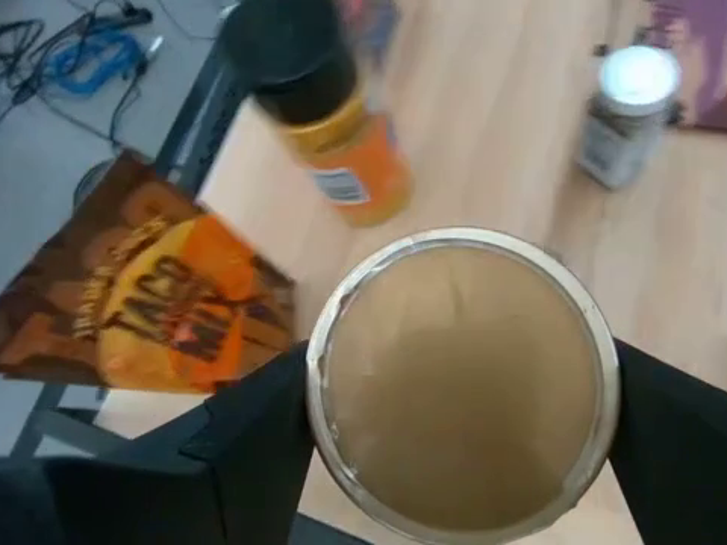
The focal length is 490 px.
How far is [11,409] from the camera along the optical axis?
1414mm

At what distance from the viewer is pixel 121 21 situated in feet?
5.886

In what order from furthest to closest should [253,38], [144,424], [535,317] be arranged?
1. [144,424]
2. [253,38]
3. [535,317]

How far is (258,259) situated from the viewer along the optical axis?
22.5cm

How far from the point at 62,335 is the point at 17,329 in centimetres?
1.4

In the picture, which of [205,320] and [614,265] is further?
[614,265]

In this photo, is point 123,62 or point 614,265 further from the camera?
point 123,62

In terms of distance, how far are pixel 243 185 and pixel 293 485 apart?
232mm

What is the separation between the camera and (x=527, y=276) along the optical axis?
0.094 metres

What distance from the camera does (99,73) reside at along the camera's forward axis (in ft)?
5.708

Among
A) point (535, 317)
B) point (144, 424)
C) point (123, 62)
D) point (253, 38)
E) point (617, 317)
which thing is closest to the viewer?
point (535, 317)

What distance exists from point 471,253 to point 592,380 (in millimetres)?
33

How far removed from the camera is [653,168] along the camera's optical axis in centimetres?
37.0

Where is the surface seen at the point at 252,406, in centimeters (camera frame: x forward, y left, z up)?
(7.4, 1.6, -2.0)

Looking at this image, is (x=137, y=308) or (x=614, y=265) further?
(x=614, y=265)

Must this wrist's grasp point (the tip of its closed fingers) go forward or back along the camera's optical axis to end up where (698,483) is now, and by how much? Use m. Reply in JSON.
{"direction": "back", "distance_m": 0.044}

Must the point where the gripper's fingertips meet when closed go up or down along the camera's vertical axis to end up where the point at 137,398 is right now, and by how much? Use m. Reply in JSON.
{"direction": "down", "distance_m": 0.046}

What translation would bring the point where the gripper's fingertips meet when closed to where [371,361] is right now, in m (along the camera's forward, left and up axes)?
(-0.011, 0.020, 0.003)

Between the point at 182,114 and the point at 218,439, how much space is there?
170.5 centimetres

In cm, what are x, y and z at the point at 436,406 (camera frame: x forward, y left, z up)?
(9.3, -1.4, -2.6)

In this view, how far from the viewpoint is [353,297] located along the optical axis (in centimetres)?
9.9

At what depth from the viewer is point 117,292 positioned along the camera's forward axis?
7.05 inches

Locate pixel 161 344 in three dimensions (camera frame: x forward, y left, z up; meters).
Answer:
(0.201, 0.079, -0.028)

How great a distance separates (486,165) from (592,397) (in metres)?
0.185

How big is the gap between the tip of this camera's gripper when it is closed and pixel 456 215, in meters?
0.151

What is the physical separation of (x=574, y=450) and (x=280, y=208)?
22.3 centimetres

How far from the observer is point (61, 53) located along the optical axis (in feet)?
5.989
